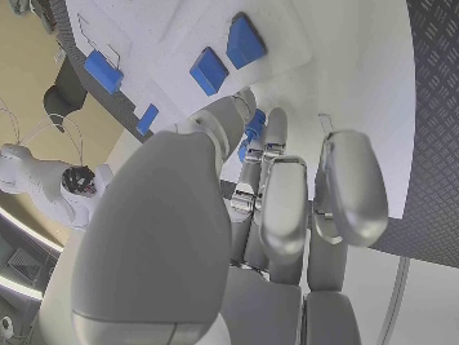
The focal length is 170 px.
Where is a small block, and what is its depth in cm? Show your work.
Position in the image: (245, 45)
Edge pixels: (231, 24), (253, 61)
Size in pixels = √((253 - 231)² + (61 - 24)²) = 43 px
Physical size ≈ 2.1 cm
Distance = focal length · physical size / size in pixels = 170 · 2.1 / 43 = 8.3 cm
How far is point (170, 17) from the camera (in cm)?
11.0
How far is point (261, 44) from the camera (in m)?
0.088
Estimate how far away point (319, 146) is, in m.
0.132
